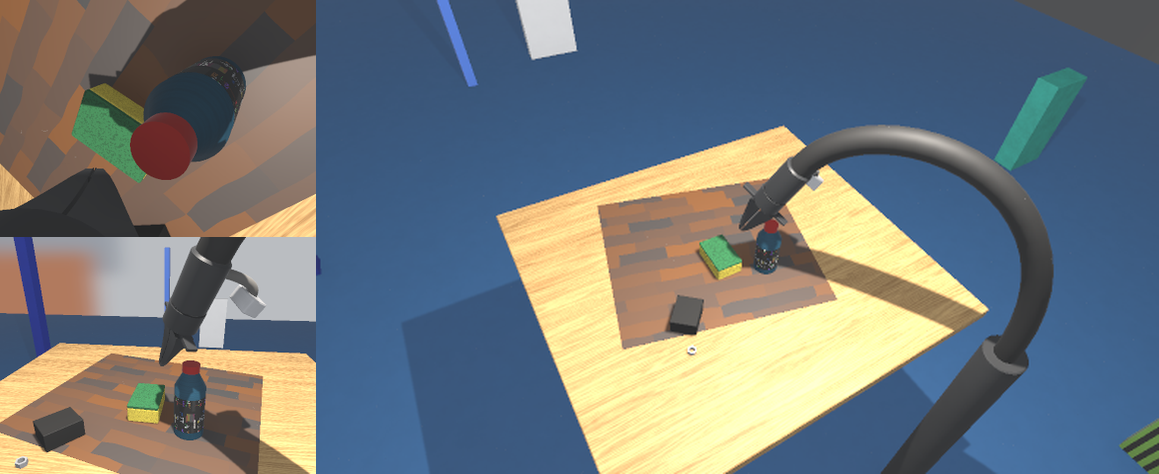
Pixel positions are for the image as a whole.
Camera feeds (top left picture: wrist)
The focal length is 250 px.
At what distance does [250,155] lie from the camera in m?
0.237

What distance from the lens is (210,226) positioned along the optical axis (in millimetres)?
283

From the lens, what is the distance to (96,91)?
25.0 centimetres

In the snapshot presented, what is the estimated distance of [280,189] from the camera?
0.777ft

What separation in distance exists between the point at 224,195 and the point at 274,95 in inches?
4.62

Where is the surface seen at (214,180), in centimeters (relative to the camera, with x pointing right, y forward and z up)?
(6.0, 26.1, -6.6)

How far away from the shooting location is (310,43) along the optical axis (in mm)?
192

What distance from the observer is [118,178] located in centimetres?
31.5

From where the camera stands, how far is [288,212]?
0.242 meters

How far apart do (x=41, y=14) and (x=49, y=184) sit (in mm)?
243

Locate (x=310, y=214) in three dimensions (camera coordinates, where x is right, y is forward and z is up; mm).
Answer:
(144, 234, -91)

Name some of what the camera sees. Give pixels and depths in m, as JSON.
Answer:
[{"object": "sponge", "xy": [109, 127], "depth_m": 0.246}, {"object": "bottle", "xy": [188, 118], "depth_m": 0.122}]

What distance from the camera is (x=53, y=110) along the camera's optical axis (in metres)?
0.319

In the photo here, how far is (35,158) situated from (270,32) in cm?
34.4
